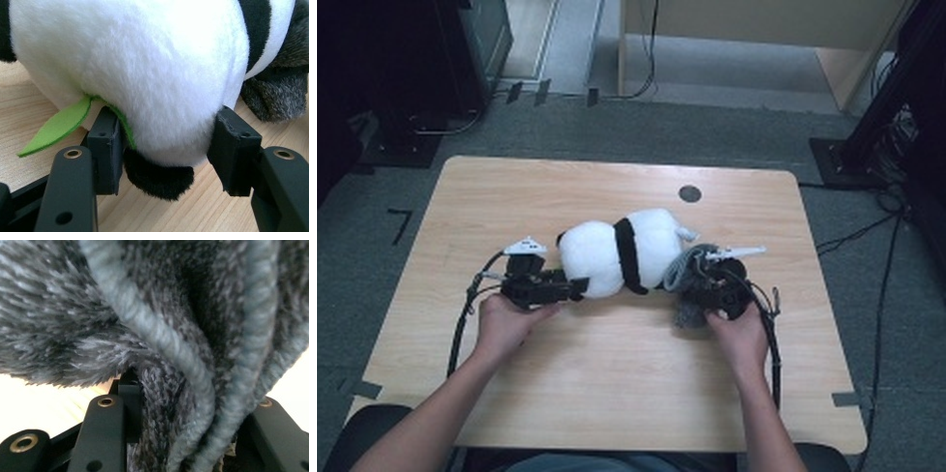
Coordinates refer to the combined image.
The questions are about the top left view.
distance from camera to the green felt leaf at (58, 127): 8.0 cm.
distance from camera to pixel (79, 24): 7.4 cm.
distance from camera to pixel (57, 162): 6.3 cm.
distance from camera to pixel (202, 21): 7.9 cm.
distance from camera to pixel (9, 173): 11.4 cm.
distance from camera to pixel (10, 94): 13.7 cm.
